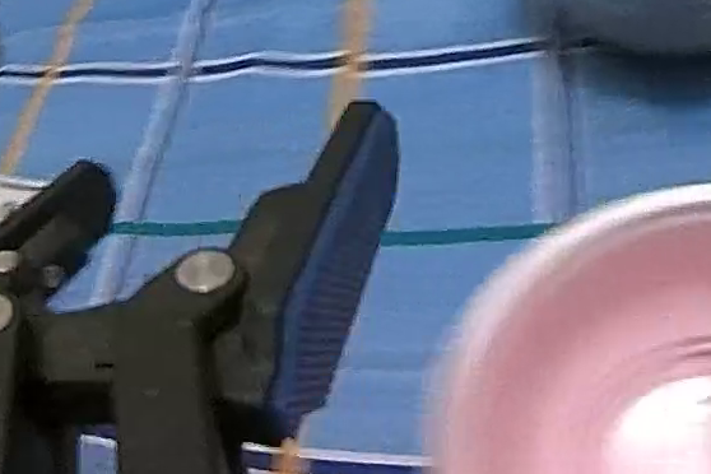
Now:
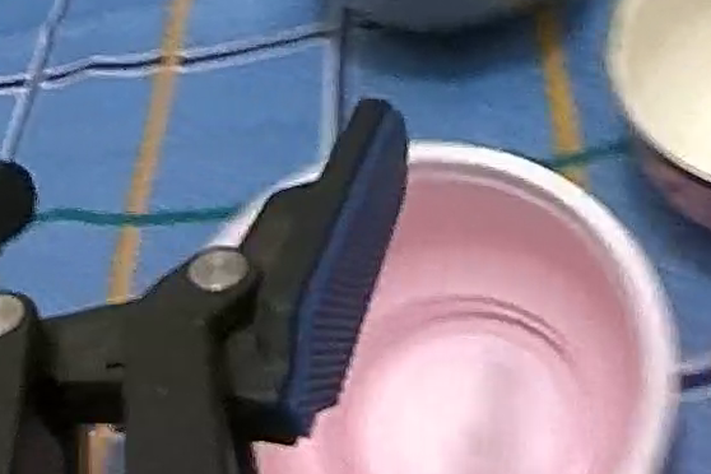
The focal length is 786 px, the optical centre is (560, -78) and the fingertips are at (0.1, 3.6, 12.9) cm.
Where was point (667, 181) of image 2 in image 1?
out of view
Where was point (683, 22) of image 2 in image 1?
out of view
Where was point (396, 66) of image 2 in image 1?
[624, 90]
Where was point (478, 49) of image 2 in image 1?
[703, 77]
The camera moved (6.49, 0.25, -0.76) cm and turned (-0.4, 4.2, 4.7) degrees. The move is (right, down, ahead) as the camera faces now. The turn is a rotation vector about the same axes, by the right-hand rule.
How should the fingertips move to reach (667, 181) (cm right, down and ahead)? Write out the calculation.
In image 1: out of view, so can't triangulate
Depth ≈ 18.5 cm
Right of the camera ≈ 2.6 cm
Down from the camera ≈ 6.4 cm
From the fingertips = (right, down, depth) - fingertips = (2.6, 6.4, 18.5) - (0.1, 3.6, 12.9) = (2.5, 2.8, 5.6) cm
Between the fingers? no
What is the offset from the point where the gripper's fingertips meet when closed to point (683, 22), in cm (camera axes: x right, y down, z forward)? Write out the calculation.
In image 1: out of view, so can't triangulate
Depth ≈ 23.5 cm
Right of the camera = (x - centre x) × depth / focal length = (683 - 560) × 23.5 / 786 = 3.7 cm
Down from the camera = (y - centre y) × depth / focal length = (22 - (-78)) × 23.5 / 786 = 3.0 cm
From the fingertips = (right, down, depth) - fingertips = (3.7, 3.0, 23.5) - (0.1, 3.6, 12.9) = (3.6, -0.6, 10.6) cm
Between the fingers? no
